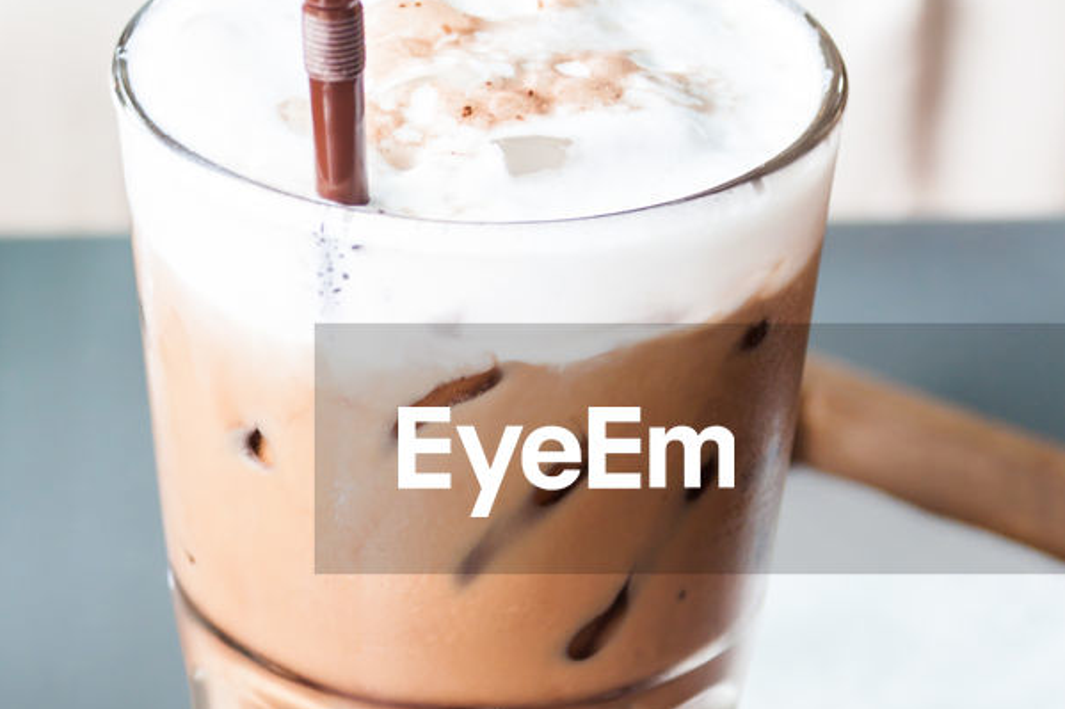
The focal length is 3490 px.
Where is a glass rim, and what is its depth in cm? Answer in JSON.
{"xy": [488, 228], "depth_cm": 39.4}
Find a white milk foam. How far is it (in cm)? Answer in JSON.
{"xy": [480, 130], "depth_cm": 41.2}
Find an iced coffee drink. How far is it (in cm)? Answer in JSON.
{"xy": [498, 594], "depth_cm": 43.1}
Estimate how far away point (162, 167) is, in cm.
41.5
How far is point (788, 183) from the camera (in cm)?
41.4
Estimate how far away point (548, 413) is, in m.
0.41
